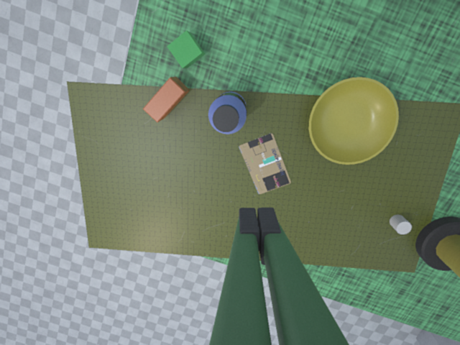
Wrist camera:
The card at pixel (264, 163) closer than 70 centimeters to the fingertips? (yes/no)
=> yes
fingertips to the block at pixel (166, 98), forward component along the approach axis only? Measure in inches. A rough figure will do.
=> 11 inches
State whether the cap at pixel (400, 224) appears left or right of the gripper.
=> right
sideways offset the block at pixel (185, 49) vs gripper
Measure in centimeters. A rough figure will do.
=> 7 centimeters to the left
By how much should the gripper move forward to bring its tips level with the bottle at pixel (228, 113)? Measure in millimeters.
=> 207 millimeters
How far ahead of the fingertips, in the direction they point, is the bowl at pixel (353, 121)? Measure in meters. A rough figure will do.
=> 0.29 meters
